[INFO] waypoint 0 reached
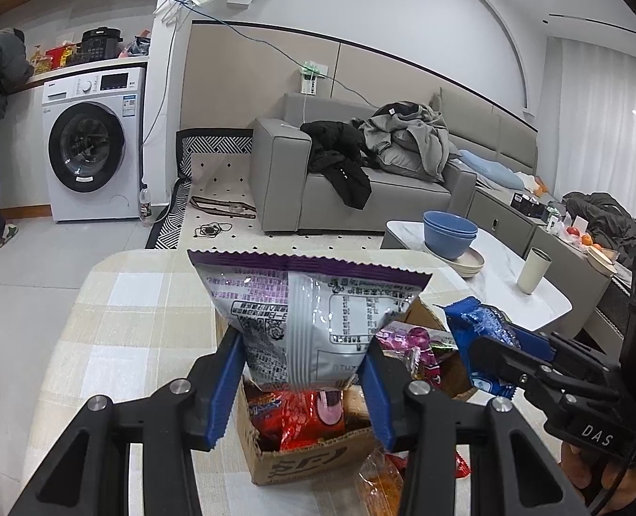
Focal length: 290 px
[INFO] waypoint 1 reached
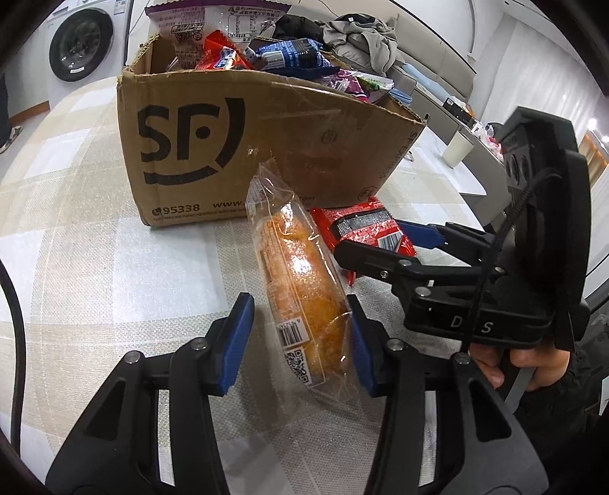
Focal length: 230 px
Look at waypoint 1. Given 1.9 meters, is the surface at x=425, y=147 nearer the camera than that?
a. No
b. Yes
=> b
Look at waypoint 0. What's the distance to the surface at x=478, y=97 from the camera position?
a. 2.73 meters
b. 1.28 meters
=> a
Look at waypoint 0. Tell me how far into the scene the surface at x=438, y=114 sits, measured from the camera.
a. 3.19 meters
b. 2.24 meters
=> b
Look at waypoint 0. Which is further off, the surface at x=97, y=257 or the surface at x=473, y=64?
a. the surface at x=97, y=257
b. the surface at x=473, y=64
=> b
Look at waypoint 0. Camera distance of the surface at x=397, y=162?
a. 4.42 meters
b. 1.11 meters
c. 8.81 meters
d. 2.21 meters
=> d
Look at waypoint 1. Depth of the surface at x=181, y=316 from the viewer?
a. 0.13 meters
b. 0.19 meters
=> a
